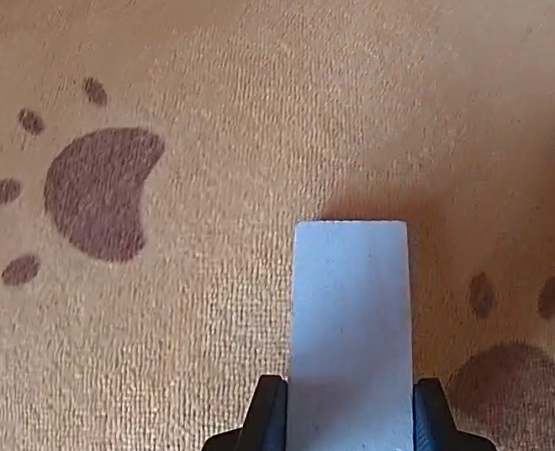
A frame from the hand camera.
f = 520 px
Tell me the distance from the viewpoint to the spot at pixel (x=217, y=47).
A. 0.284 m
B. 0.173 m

B. 0.173 m

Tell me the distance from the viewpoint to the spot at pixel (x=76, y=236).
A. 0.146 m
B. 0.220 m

A. 0.146 m

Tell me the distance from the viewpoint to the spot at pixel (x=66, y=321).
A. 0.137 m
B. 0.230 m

A. 0.137 m

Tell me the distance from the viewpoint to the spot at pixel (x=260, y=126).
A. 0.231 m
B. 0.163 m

B. 0.163 m

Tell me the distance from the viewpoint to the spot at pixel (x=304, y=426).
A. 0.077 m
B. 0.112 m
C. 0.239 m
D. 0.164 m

B. 0.112 m

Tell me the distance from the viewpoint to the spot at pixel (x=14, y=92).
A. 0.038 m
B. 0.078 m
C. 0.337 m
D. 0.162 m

D. 0.162 m

